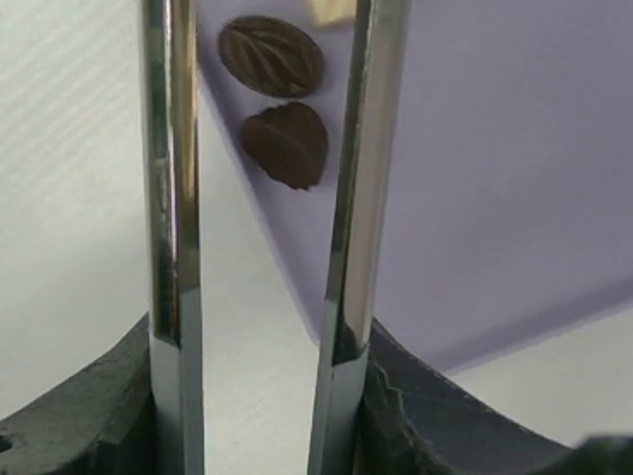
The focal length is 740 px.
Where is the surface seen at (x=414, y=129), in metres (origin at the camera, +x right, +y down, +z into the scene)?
(0.033, -0.037, 0.253)

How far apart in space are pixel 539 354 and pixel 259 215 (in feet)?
0.38

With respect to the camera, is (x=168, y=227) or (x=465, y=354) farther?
(x=465, y=354)

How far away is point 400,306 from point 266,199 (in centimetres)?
6.2

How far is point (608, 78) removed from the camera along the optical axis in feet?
0.83

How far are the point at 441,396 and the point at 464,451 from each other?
2.0 centimetres

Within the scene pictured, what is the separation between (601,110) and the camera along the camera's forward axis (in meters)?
0.26

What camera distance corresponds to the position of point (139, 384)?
9.3 centimetres

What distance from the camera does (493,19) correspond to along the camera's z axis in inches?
9.62

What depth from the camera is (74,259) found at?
10.27 inches

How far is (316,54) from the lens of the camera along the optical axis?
0.769 feet

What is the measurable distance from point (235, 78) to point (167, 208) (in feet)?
0.54

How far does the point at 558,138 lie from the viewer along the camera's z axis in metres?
0.26

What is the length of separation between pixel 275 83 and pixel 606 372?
0.17 metres

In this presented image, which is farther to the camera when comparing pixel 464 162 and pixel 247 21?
pixel 464 162

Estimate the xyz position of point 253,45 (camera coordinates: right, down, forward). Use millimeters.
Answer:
(-20, -60, 228)

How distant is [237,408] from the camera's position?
281 mm

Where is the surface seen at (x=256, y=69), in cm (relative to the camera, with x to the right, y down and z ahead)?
(-1.9, -5.3, 23.0)

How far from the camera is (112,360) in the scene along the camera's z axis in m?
0.10

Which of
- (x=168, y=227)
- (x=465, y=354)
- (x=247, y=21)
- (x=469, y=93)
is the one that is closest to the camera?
(x=168, y=227)

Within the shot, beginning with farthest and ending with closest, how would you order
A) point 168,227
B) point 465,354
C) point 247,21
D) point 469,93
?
point 465,354 → point 469,93 → point 247,21 → point 168,227

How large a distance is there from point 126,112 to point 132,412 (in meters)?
0.18

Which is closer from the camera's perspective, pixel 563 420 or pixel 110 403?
pixel 110 403
